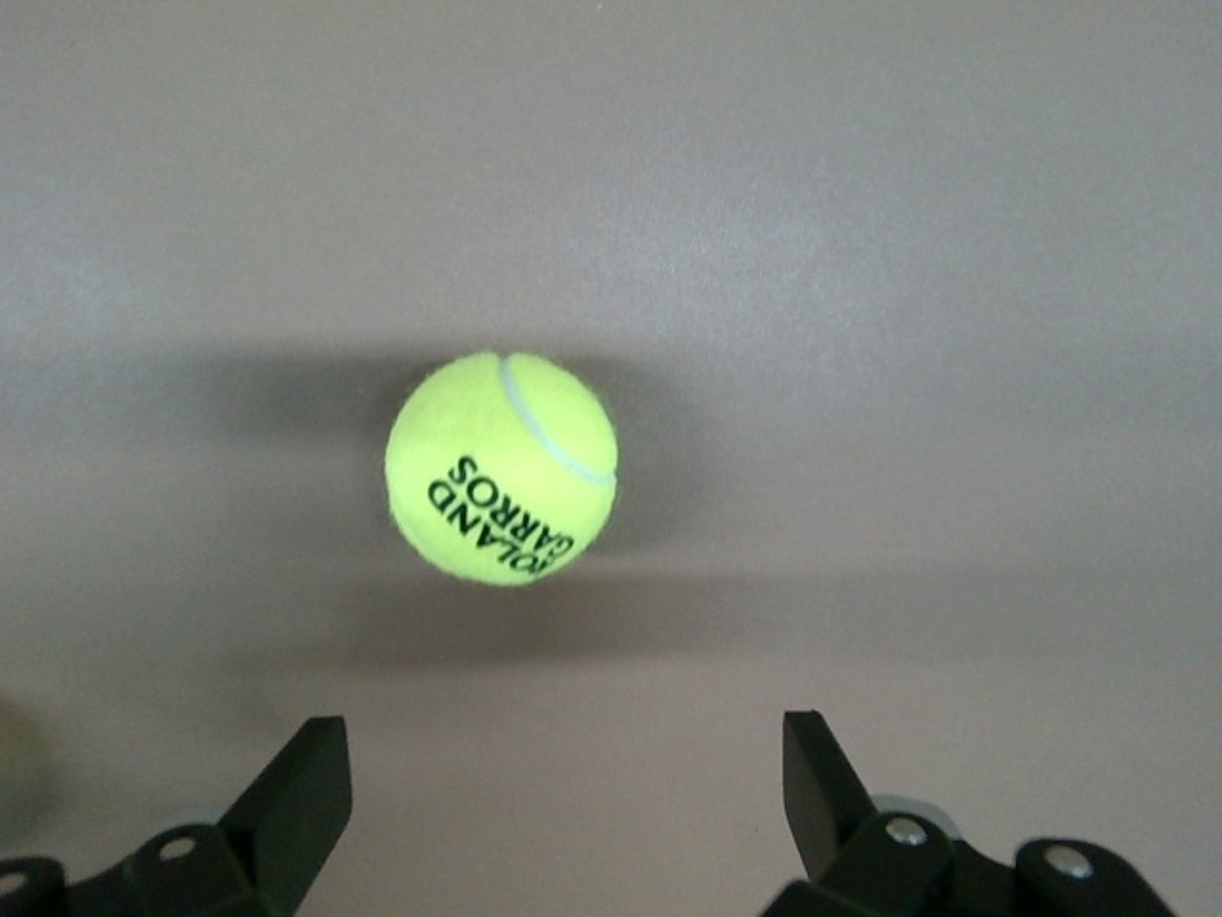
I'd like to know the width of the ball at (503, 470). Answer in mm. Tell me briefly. A gripper closing on the ball at (503, 470) needs an opening of about 67mm.
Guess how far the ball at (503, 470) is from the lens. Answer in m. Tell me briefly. Looking through the camera, the ball at (503, 470) is about 0.201m away.
